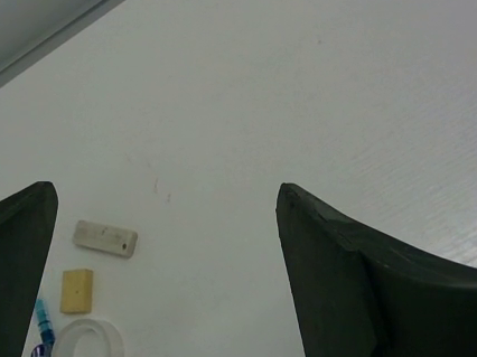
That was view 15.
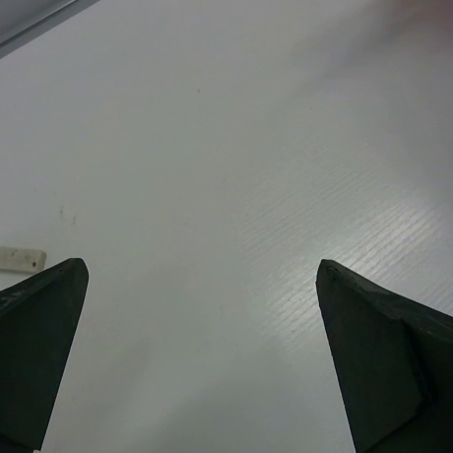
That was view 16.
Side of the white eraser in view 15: left.
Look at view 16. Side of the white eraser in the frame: left.
